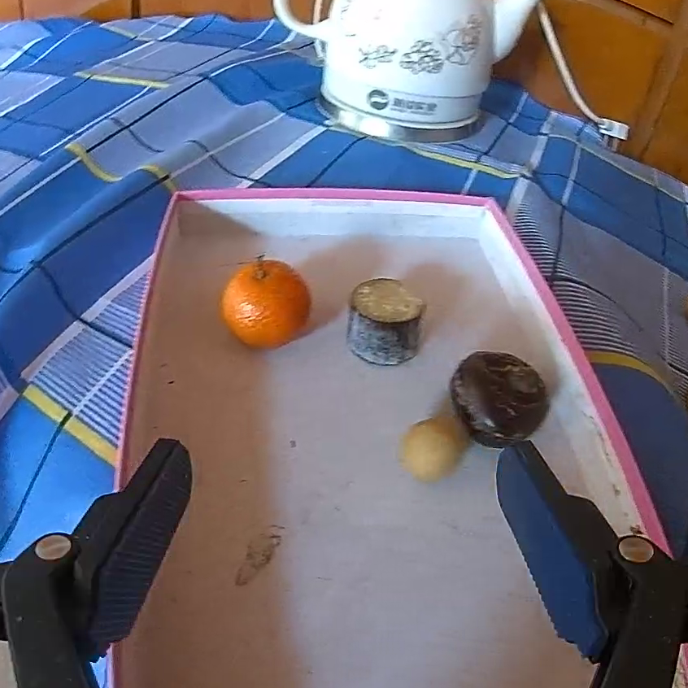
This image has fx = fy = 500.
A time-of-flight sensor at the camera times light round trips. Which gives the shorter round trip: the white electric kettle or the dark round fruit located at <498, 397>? the dark round fruit
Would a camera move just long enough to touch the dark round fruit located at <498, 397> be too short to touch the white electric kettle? yes
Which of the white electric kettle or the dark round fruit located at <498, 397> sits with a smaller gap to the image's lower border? the dark round fruit
